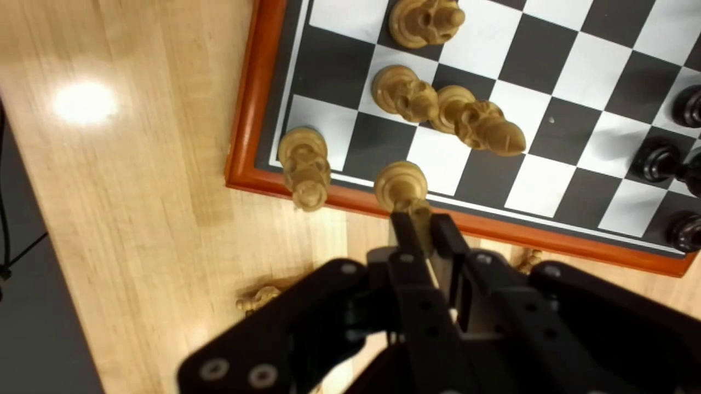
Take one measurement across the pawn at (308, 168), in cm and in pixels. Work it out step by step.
Physical size ≈ 2.3 cm
Opposite edges: (283, 174), (328, 164)
Size in the image = √((328 - 283)² + (174 - 164)²) = 46 px
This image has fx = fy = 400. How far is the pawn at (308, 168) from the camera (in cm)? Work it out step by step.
Distance = focal length × physical size / size in the image = 400 × 2.3 / 46 = 20.0 cm
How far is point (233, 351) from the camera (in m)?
0.086
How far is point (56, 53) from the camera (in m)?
0.242
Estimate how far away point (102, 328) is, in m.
0.317
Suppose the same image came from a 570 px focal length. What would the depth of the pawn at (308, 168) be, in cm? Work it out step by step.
Distance = focal length × physical size / size in the image = 570 × 2.3 / 46 = 28.5 cm
